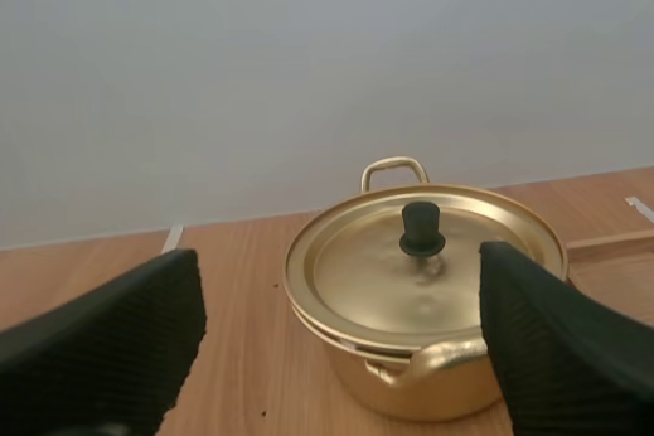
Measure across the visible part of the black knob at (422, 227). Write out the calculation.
Real size ≈ 3.3 cm
Endpoints: (422, 202), (422, 257)
Size in the image = 257 − 202 = 55 px
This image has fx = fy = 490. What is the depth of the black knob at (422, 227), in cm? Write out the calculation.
Depth = focal length × real size ÷ size in the image = 490 × 3.3 ÷ 55 = 29.4 cm
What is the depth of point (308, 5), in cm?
42.5
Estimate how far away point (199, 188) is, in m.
0.479
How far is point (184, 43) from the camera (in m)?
0.423
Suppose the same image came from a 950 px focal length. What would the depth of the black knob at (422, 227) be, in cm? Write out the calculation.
Depth = focal length × real size ÷ size in the image = 950 × 3.3 ÷ 55 = 57.0 cm
